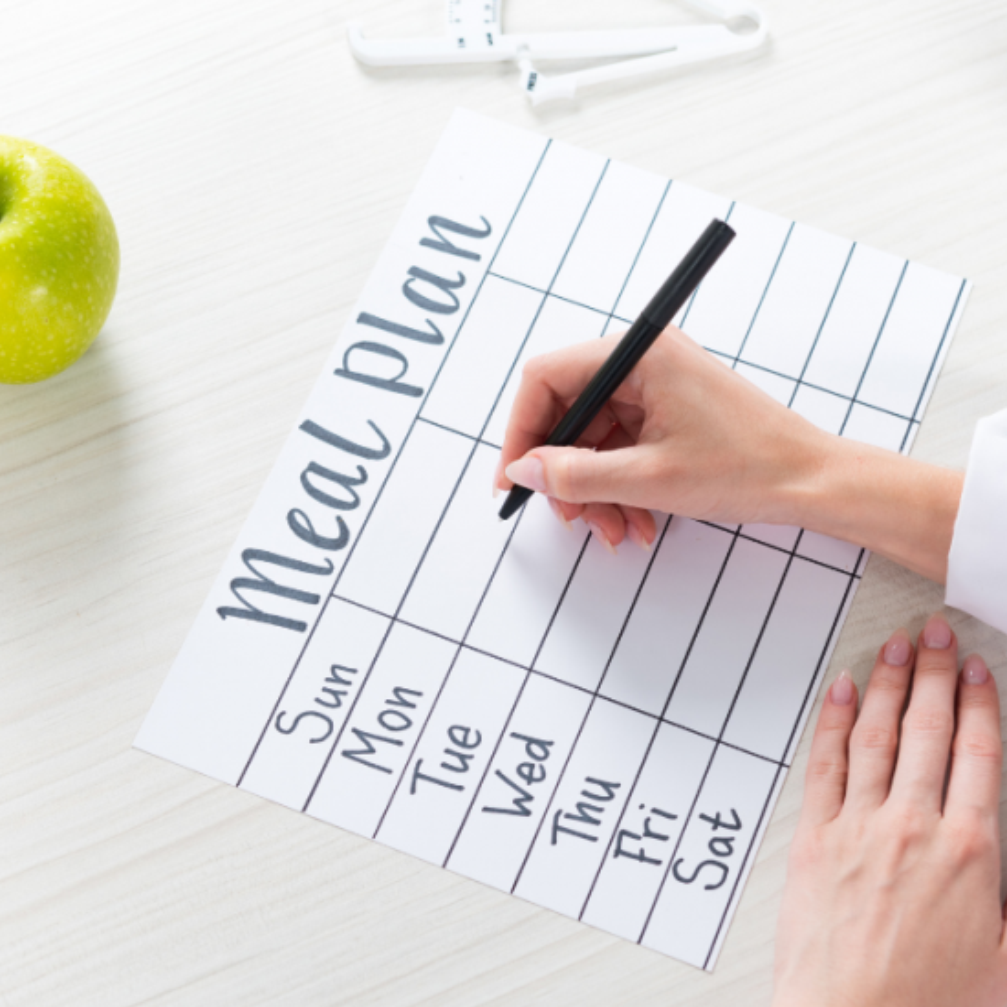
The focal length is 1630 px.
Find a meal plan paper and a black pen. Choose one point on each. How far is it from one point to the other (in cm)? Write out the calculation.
Meal plan paper: at (528, 608), depth ≈ 61.7 cm
Black pen: at (632, 346), depth ≈ 59.1 cm
Offset in the image plane ≈ 10.2 cm
Depth offset = 61.7 − 59.1 = 2.6 cm
Distance = √(offset in the image plane² + depth offset²) = √(10.2² + 2.6²) = 10.5 cm
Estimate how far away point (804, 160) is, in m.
0.692
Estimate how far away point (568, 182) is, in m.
0.690
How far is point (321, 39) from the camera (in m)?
0.717
